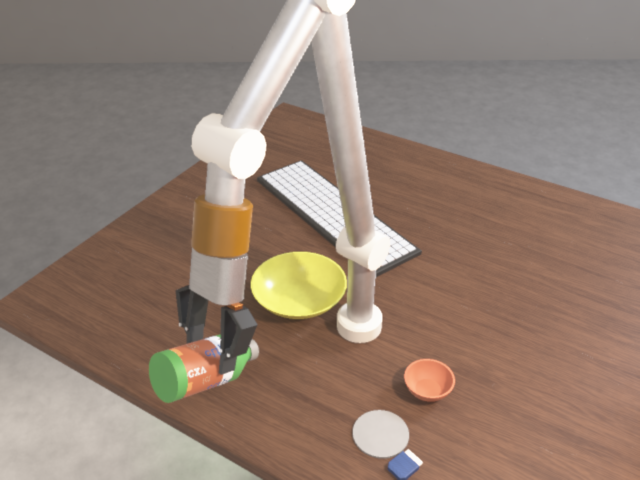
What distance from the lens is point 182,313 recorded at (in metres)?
0.961

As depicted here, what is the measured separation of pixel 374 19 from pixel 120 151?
161.8 cm

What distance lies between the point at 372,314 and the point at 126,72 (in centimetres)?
314.2

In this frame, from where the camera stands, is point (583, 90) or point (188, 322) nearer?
point (188, 322)

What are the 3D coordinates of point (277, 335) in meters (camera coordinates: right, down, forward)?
(-0.077, 0.174, 1.272)

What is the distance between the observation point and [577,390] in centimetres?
117.2

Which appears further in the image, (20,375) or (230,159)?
(20,375)

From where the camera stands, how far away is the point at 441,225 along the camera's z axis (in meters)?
1.531

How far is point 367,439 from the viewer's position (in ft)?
3.583

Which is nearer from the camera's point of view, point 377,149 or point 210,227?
point 210,227

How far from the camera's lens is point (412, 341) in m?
1.260

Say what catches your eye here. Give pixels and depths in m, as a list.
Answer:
- bottle (193,368): 0.893 m
- bowl (429,379): 1.186 m

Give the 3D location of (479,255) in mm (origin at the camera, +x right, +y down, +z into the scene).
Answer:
(331, 32, 1450)

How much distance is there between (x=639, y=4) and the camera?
3.888 meters

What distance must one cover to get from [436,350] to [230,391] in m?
0.369

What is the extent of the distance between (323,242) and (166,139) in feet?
6.850

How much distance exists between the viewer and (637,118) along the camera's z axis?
3.530 m

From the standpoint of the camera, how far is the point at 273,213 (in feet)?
5.140
